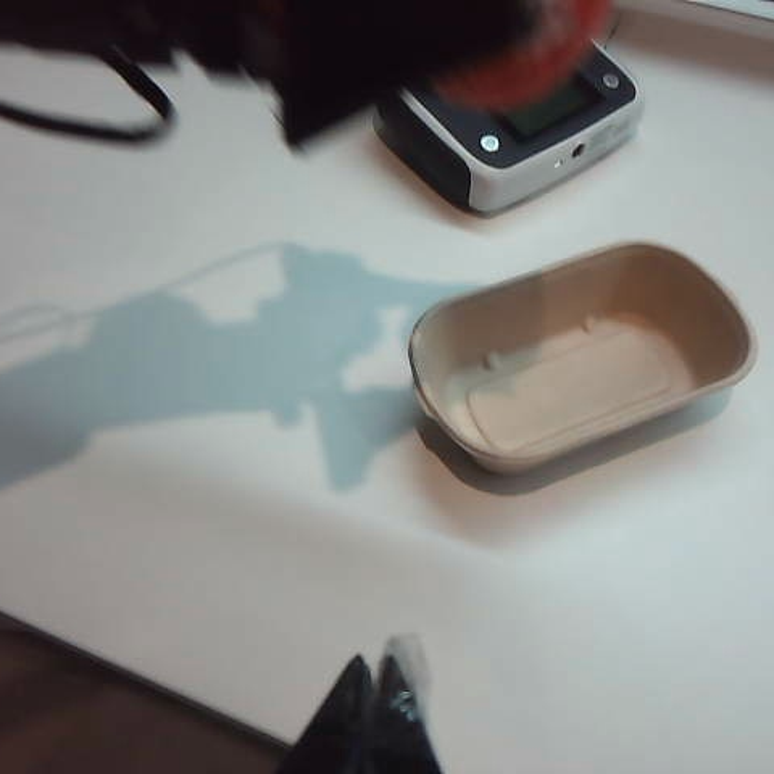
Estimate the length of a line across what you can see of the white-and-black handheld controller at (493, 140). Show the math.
True size: about 17.8 cm
Edge pixels: (404, 162), (640, 106)
Size in the image = sqrt((640 - 404)^2 + (162 - 106)^2) = 243 px
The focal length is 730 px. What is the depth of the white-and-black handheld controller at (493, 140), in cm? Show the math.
Distance from the camera = focal length * true size / size in the image = 730 * 17.8 / 243 = 53.5 cm
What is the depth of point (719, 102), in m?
0.604
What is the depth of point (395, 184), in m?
0.540
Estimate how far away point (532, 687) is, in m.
0.346
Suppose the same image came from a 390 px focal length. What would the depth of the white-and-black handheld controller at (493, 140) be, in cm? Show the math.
Distance from the camera = focal length * true size / size in the image = 390 * 17.8 / 243 = 28.6 cm
